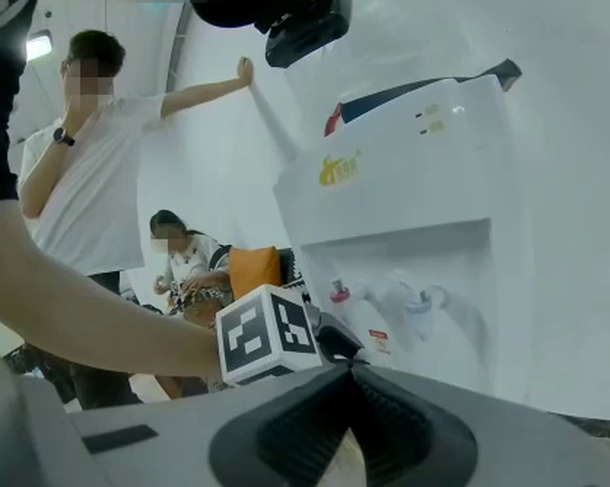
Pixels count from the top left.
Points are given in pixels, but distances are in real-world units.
Input: Please determine how far apart the spot at (388, 289) and the spot at (196, 180) are.
Output: 224.6 centimeters
Input: Please determine how far apart the spot at (367, 216) and the spot at (555, 257) are.
Output: 38.7 centimeters
Input: Please determine how far apart the spot at (450, 273) and the spot at (423, 171) are.
Output: 10.4 centimeters
Input: How far does the camera sit from the spot at (196, 180)?
Output: 206.3 centimeters
